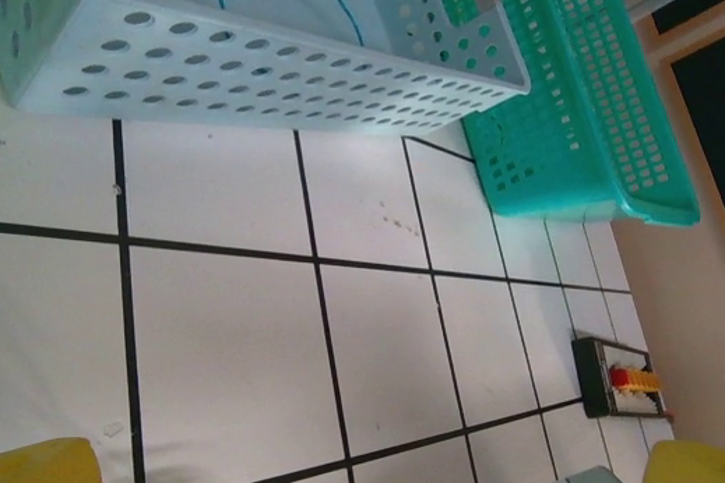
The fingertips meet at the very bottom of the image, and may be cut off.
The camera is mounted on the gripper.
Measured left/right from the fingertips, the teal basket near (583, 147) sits 14 cm right.
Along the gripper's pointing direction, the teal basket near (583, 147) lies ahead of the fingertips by 29 cm.
